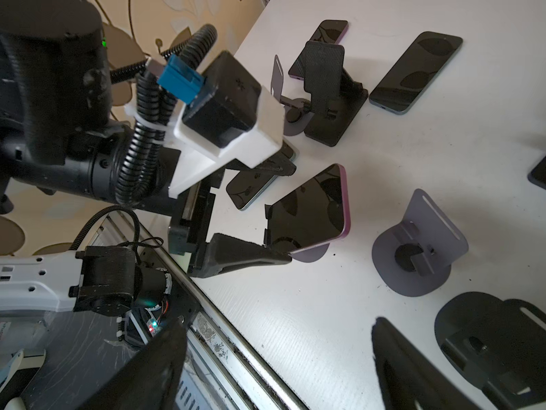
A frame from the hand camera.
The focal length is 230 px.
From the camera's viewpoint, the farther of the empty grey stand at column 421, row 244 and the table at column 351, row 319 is the table.
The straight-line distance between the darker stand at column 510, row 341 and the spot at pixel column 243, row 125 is 0.245 m.
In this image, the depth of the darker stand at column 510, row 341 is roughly 0.174 m.
